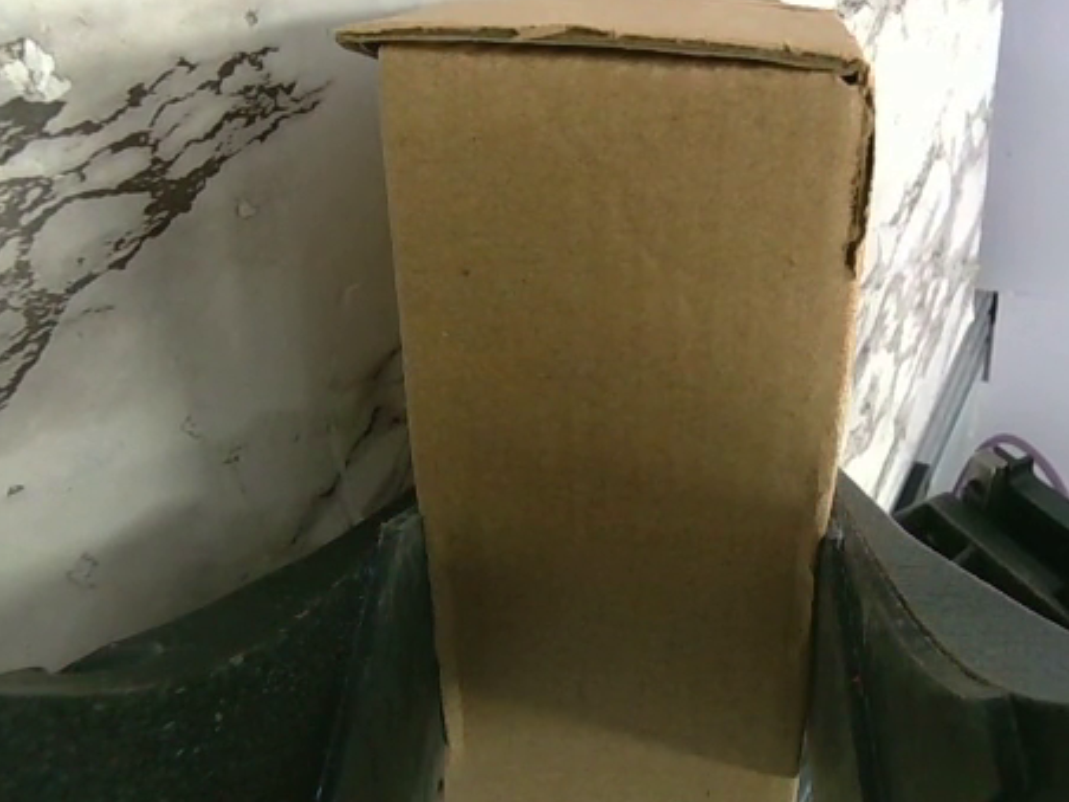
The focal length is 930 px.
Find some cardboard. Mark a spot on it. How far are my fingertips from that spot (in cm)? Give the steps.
Where the fingertips would meet: pixel (630, 482), depth ~ 14.9 cm
Cardboard: pixel (632, 171), depth ~ 9.6 cm
Forward = object depth - fingertip depth = 9.6 - 14.9 = -5.3 cm
Right of the fingertips ~ 0.3 cm
Down from the fingertips ~ -3.9 cm
Total distance = sqrt(forward**2 + right**2 + down**2) = sqrt((-5.3)**2 + 0.3**2 + (-3.9)**2) = 6.6 cm
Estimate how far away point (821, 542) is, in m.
0.116
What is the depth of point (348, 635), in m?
0.091
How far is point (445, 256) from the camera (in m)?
0.101
